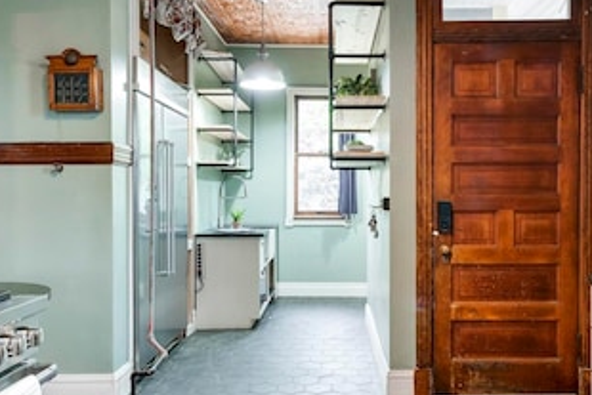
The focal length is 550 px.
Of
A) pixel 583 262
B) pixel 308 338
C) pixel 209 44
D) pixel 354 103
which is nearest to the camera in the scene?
pixel 583 262

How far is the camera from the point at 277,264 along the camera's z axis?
624 centimetres

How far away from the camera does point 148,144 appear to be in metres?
3.63

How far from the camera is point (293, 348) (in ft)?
13.7

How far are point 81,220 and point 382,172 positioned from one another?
1.81 m

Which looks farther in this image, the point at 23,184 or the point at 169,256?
the point at 169,256

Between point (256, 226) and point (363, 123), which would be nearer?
point (363, 123)

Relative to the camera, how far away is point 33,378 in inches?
58.4

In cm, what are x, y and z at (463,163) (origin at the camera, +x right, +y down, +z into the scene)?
(94, -19, 300)

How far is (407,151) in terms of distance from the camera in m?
3.01

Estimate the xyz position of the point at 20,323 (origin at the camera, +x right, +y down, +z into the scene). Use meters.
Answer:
(-0.73, 0.34, 1.55)

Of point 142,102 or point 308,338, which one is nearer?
point 142,102

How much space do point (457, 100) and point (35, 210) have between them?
240 cm

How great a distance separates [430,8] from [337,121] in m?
1.76

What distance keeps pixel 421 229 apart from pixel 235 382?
1.50 metres

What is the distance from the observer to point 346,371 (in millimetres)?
3598

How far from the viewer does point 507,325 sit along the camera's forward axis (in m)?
3.00

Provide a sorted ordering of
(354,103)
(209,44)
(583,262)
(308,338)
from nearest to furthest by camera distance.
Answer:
(583,262) < (354,103) < (308,338) < (209,44)

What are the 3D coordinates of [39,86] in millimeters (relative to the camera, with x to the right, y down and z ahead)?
(-1388, -607, 3136)

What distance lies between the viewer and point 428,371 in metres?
3.01

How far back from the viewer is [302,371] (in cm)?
362

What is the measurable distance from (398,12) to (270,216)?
3608 mm

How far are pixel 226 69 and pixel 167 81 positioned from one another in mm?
1715
